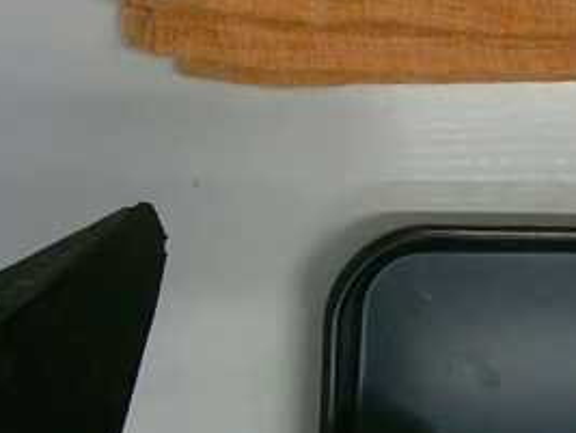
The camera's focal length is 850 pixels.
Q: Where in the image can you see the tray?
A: (497, 334)
